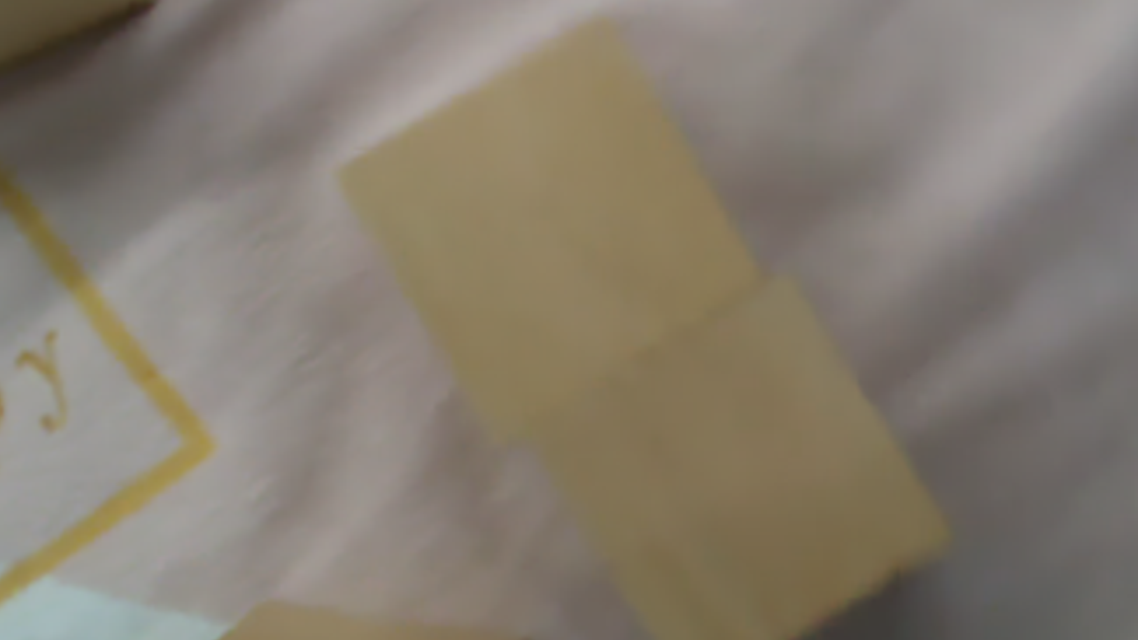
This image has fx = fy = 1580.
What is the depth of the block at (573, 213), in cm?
29.5
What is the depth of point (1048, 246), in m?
0.351
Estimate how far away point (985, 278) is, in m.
0.351
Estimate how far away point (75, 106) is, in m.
0.343
